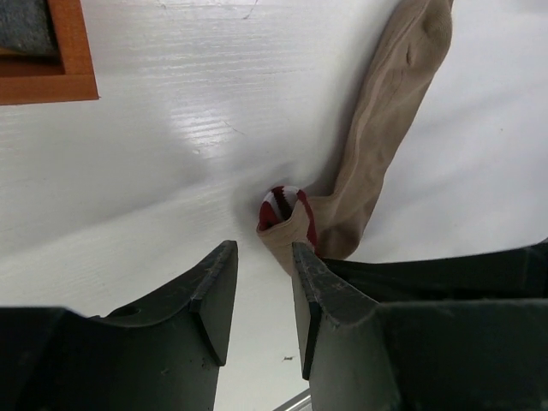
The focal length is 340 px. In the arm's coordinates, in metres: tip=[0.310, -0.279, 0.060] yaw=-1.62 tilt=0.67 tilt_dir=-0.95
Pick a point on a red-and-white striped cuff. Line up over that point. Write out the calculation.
Red-and-white striped cuff: pixel (278, 205)
Going straight down, the gripper lands at: (219, 204)
Offset right in the image ≈ 0.033 m
Offset up in the image ≈ -0.006 m
Image right, in the arm's axes = (cos(yaw), sin(yaw)) = (cos(-1.62), sin(-1.62)) = (-0.049, -0.999)
Image up, in the arm's axes = (-sin(yaw), cos(yaw)) = (0.999, -0.049)
Move = offset right · image right + offset up · image up = 0.033 · (-0.049, -0.999) + (-0.006) · (0.999, -0.049) = (-0.008, -0.033) m
Goal = tip + move = (0.310, -0.279) + (-0.008, -0.033) = (0.302, -0.312) m
Distance to move = √((-0.008)² + (-0.033)²) = 0.034 m
Lined up before the move (within 0.02 m)? 0.034 ≥ 0.02, so no
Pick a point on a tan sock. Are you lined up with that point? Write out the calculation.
Tan sock: pixel (415, 38)
Going straight down, the gripper lands at: (219, 204)
Offset right in the image ≈ 0.126 m
Offset up in the image ≈ 0.080 m
Image right, in the arm's axes = (cos(yaw), sin(yaw)) = (cos(-1.62), sin(-1.62)) = (-0.049, -0.999)
Image up, in the arm's axes = (-sin(yaw), cos(yaw)) = (0.999, -0.049)
Move = offset right · image right + offset up · image up = 0.126 · (-0.049, -0.999) + 0.080 · (0.999, -0.049) = (0.074, -0.130) m
Goal = tip + move = (0.310, -0.279) + (0.074, -0.130) = (0.384, -0.409) m
Distance to move = √(0.074² + (-0.130)²) = 0.150 m
Lined up (within 0.02 m)? 0.150 ≥ 0.02, so no
